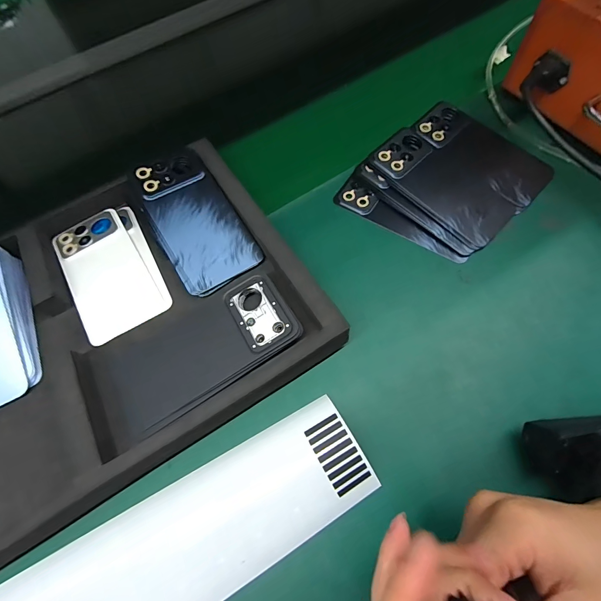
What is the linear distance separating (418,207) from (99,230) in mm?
349

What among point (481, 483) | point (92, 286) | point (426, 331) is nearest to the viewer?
point (481, 483)

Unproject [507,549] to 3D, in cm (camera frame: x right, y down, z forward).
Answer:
(9.7, 11.6, 15.1)

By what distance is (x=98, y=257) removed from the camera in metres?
0.36

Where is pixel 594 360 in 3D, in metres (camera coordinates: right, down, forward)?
(0.261, 0.053, 0.287)

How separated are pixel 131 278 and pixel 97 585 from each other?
0.26m

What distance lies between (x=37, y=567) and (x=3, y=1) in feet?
3.46

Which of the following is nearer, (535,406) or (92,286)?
(535,406)

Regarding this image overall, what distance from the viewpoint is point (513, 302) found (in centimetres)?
31.4

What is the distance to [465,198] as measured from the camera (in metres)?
0.36

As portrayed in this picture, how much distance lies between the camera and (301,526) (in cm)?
24.5

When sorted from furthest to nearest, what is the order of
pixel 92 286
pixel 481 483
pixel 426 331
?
pixel 92 286, pixel 426 331, pixel 481 483

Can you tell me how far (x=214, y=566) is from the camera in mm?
243

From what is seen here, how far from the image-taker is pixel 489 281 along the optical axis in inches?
12.77

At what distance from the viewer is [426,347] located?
30.4 centimetres

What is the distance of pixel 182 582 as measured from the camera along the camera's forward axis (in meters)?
0.24

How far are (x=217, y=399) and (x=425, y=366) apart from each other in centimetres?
18.3

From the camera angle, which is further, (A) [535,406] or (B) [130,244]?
(B) [130,244]

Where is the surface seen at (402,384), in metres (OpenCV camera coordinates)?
(0.091, 0.075, 0.293)

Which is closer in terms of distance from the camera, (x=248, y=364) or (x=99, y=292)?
(x=248, y=364)

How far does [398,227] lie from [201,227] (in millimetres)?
207

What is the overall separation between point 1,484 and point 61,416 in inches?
2.78

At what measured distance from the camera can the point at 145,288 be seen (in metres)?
0.34
